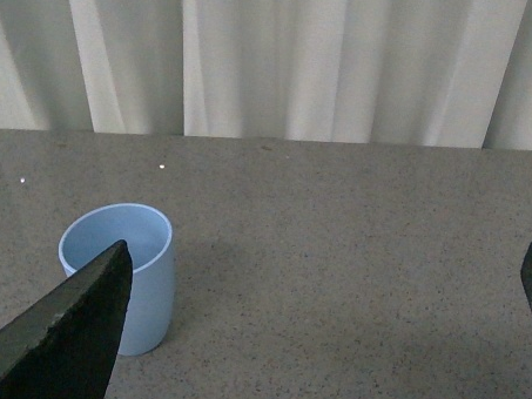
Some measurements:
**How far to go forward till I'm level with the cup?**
218 millimetres

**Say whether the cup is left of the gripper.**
yes

